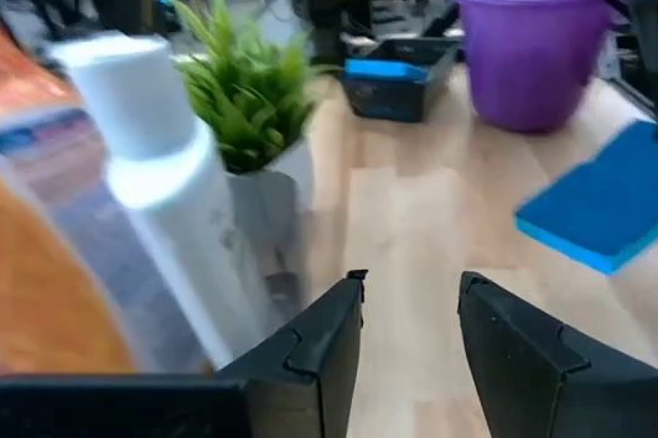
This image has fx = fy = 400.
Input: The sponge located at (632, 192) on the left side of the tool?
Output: Nope.
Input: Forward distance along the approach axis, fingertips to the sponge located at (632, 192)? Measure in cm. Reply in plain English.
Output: The axial distance from the jaws to the sponge located at (632, 192) is 9.9 cm.
